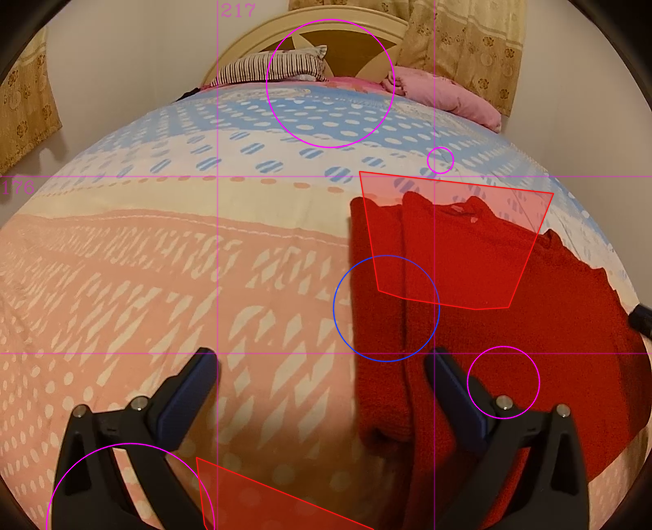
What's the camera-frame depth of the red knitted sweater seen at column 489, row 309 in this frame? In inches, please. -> Roughly 5.1 inches from the viewpoint.
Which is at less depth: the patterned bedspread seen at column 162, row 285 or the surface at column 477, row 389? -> The surface at column 477, row 389, I think.
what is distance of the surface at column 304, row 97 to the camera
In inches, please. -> Somewhere near 22.8 inches.
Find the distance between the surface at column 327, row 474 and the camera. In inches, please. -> About 3.2 inches.
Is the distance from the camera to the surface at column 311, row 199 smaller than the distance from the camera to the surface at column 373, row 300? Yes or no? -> no
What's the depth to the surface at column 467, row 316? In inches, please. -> It's roughly 4.9 inches from the lens.
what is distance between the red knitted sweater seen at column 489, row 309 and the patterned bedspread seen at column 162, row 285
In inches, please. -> About 8.2 inches.
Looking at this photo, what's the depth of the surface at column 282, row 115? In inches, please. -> The depth is 16.4 inches.
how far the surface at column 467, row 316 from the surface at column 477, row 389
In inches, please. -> ~2.5 inches
